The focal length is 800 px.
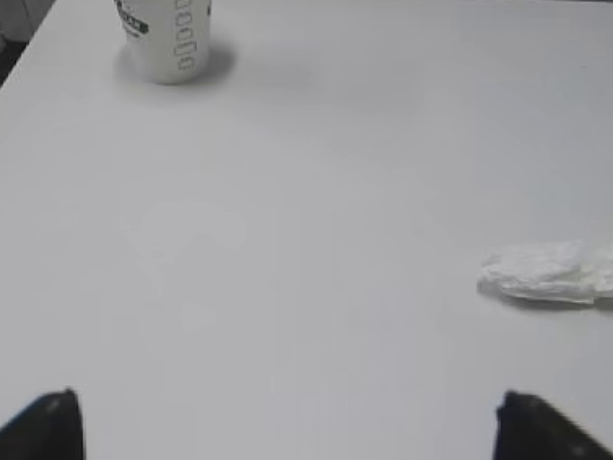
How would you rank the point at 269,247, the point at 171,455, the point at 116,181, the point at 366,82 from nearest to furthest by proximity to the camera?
the point at 171,455 → the point at 269,247 → the point at 116,181 → the point at 366,82

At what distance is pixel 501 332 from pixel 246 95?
265 millimetres

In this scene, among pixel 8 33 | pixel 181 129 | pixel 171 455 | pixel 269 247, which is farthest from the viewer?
pixel 8 33

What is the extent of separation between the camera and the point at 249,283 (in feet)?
1.514

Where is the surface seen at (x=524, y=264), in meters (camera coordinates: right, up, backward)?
(0.122, -0.019, -0.455)

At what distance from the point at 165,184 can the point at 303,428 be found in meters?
0.202

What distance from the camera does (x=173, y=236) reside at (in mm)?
486

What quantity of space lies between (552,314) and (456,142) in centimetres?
15.5

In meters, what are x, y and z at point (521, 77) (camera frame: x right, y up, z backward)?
(0.162, 0.116, -0.615)

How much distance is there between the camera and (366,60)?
62.7 centimetres

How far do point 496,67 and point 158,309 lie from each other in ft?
1.103

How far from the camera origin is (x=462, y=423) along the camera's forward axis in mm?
401

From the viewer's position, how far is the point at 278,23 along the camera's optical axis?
663 millimetres

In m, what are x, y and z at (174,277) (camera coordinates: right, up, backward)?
(-0.077, -0.028, -0.463)

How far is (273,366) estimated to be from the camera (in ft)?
1.380

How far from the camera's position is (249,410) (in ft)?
1.317

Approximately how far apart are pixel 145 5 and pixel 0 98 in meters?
0.132

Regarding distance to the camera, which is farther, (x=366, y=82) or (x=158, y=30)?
(x=366, y=82)

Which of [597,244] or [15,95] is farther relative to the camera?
[15,95]

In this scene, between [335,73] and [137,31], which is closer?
[137,31]

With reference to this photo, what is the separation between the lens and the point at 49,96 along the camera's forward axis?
58.6cm

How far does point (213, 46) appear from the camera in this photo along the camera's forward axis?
63.7cm

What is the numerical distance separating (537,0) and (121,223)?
1.373 feet
